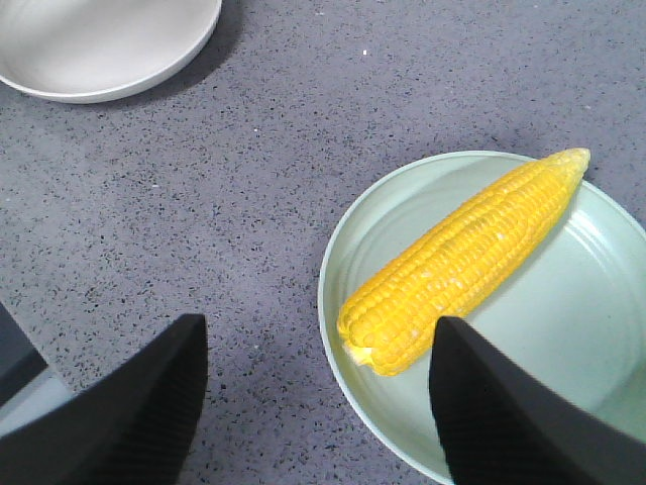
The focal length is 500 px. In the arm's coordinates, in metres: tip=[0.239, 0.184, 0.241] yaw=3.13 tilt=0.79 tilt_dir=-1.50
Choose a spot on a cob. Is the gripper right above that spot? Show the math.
Cob: pixel (454, 267)
Spot straight below the gripper: (338, 406)
Offset right in the picture: about 0.060 m
Offset up in the picture: about 0.065 m
Picture right, in the arm's axes = (cos(yaw), sin(yaw)) = (cos(3.13), sin(3.13)) = (-1.000, 0.012)
Picture up, in the arm's axes = (-sin(yaw), cos(yaw)) = (-0.012, -1.000)
Move = offset right * picture right + offset up * picture up = 0.060 * (-1.000, 0.012) + 0.065 * (-0.012, -1.000) = (-0.061, -0.064) m
New position = tip + move = (0.239, 0.184) + (-0.061, -0.064) = (0.178, 0.120) m
Distance to move = sqrt((-0.061)^2 + (-0.064)^2) = 0.088 m
Lined up (within 0.02 m)? 0.088 >= 0.02, so no
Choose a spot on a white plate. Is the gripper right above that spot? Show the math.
White plate: pixel (566, 317)
Spot straight below the gripper: (338, 406)
Offset right in the picture: about 0.130 m
Offset up in the picture: about 0.050 m
Picture right, in the arm's axes = (cos(yaw), sin(yaw)) = (cos(3.13), sin(3.13)) = (-1.000, 0.012)
Picture up, in the arm's axes = (-sin(yaw), cos(yaw)) = (-0.012, -1.000)
Move = offset right * picture right + offset up * picture up = 0.130 * (-1.000, 0.012) + 0.050 * (-0.012, -1.000) = (-0.131, -0.048) m
New position = tip + move = (0.239, 0.184) + (-0.131, -0.048) = (0.108, 0.136) m
Distance to move = sqrt((-0.131)^2 + (-0.048)^2) = 0.140 m
Lined up (within 0.02 m)? 0.140 >= 0.02, so no
